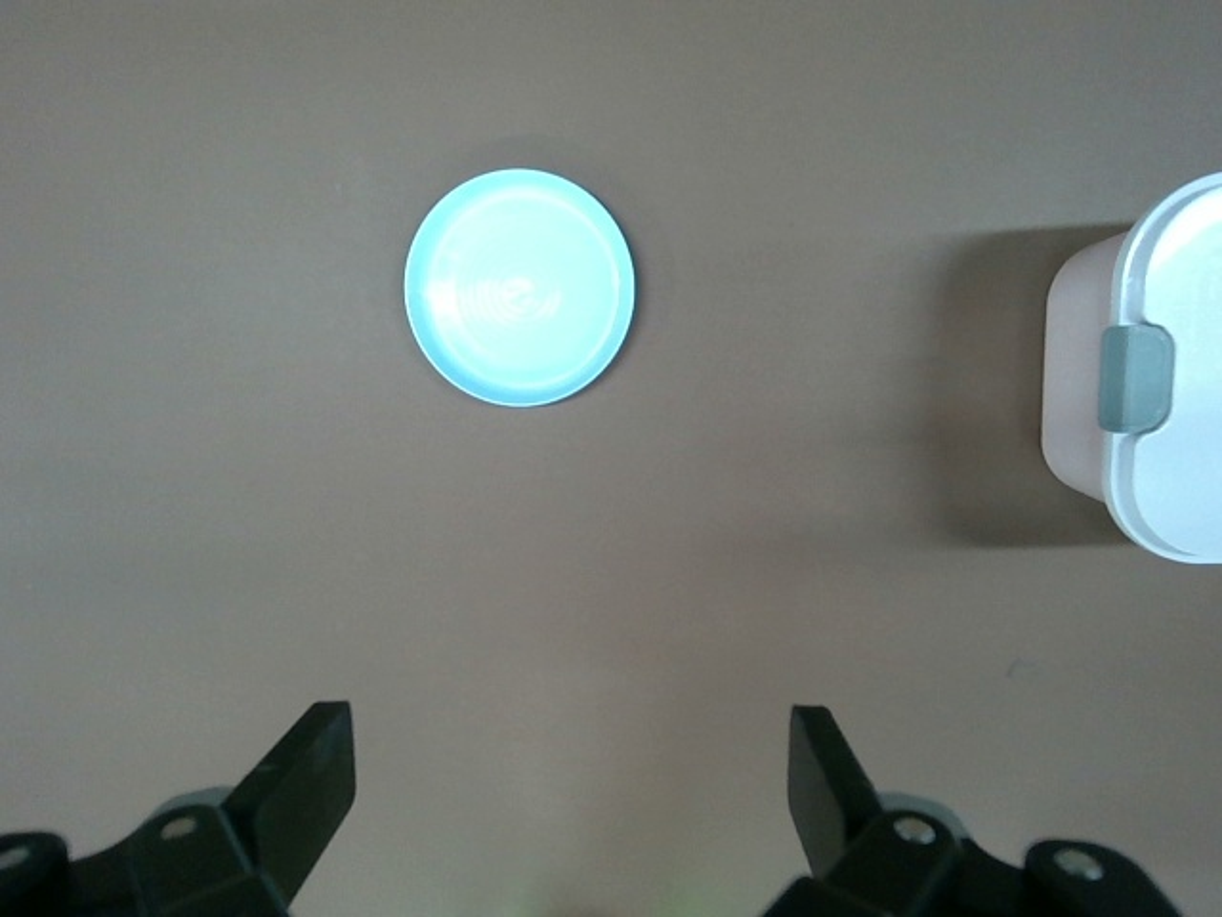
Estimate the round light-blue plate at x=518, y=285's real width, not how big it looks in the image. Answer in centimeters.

18.6 cm

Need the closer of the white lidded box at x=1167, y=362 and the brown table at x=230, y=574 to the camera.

the white lidded box

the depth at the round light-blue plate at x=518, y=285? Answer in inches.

23.6 in

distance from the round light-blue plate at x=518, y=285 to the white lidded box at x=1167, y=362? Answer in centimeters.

44.8 cm

